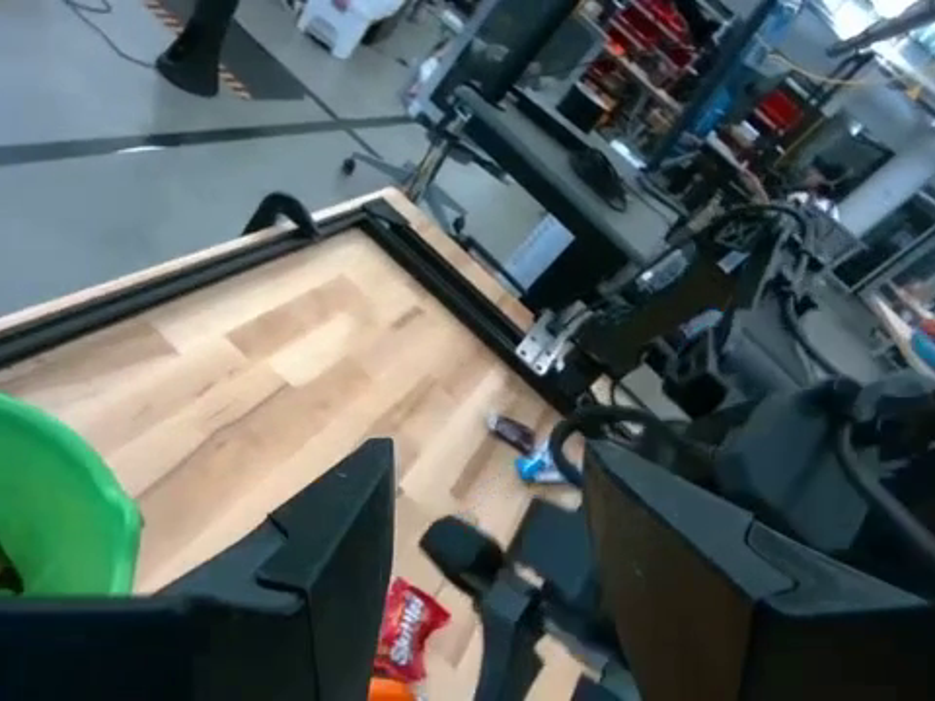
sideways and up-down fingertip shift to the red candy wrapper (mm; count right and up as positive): (-24, -305)
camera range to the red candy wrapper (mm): 497
